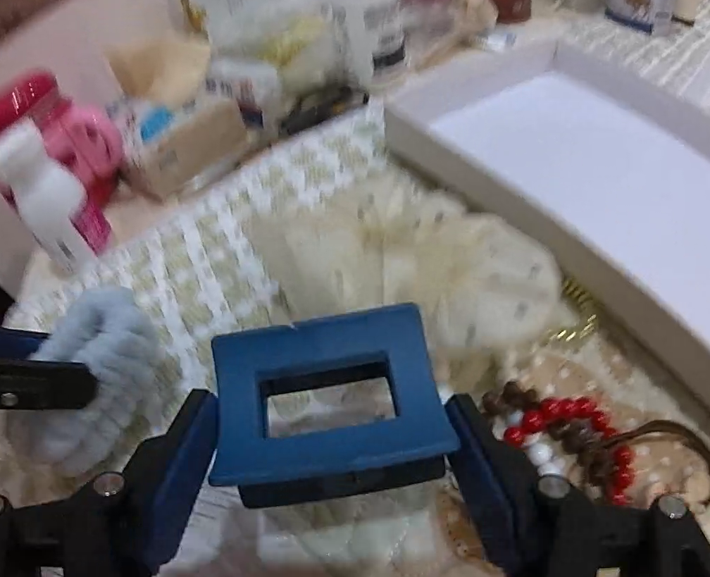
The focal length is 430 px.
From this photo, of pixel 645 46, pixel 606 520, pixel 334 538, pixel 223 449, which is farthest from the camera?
pixel 645 46

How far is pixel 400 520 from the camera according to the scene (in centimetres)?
14.9

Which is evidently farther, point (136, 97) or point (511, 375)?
point (136, 97)

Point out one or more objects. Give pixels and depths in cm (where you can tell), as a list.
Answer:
- cream scrunchie (417, 258): 17.8 cm
- red bead bracelet (558, 420)
- empty white tray (487, 187): 20.7 cm
- dark blue square hair clip (325, 349): 11.7 cm

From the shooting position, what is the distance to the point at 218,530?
15.3 centimetres

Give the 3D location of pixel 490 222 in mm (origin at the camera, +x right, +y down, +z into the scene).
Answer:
(61, -29, 185)

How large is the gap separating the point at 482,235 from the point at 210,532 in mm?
171

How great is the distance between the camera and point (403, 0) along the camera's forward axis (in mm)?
356

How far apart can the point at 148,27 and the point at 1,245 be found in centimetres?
25.9

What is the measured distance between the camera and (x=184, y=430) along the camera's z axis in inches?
3.33

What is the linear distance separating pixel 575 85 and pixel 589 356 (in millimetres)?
255

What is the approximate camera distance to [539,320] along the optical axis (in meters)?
0.16

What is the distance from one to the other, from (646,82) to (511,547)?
35.3 cm

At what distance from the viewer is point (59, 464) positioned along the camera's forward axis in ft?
0.44

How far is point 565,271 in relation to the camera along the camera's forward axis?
0.19 metres

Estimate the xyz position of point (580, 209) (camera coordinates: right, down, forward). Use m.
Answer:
(0.131, -0.045, 0.221)

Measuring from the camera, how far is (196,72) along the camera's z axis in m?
0.26

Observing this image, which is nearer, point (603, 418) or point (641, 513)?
point (641, 513)
